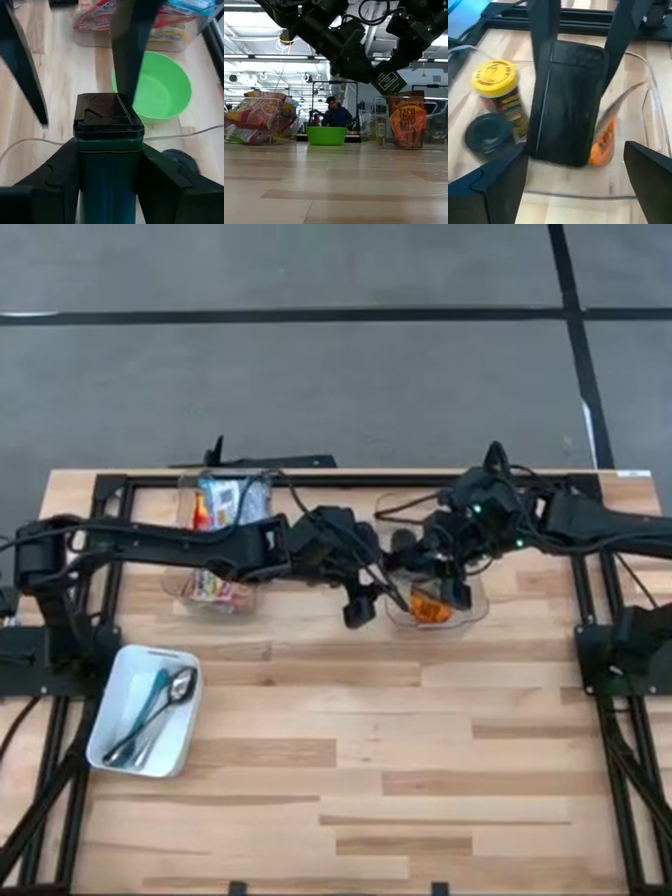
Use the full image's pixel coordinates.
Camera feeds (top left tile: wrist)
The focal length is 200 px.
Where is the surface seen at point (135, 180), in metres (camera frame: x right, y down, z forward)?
(0.010, 0.031, 0.092)

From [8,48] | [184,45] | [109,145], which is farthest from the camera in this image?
[184,45]

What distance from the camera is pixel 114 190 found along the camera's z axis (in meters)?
0.091

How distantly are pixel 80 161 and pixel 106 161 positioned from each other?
1.1 cm

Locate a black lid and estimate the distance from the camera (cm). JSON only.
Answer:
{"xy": [106, 115], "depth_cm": 9.5}

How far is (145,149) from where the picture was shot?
0.296ft

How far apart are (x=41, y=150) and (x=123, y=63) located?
0.199 metres

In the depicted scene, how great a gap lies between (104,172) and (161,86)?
0.944 ft

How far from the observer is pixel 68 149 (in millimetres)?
87

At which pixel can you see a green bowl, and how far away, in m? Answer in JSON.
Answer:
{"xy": [159, 87], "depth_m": 0.355}

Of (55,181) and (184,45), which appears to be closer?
(55,181)

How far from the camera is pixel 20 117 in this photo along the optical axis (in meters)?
0.292

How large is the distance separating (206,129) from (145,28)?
261 mm

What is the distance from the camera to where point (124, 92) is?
135mm

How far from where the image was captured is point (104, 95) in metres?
0.123

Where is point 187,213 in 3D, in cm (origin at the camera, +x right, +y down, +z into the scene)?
(2.1, 2.8, 5.8)

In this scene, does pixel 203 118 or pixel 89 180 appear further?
pixel 203 118

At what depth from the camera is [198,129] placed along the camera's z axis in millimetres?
337

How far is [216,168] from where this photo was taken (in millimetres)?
312
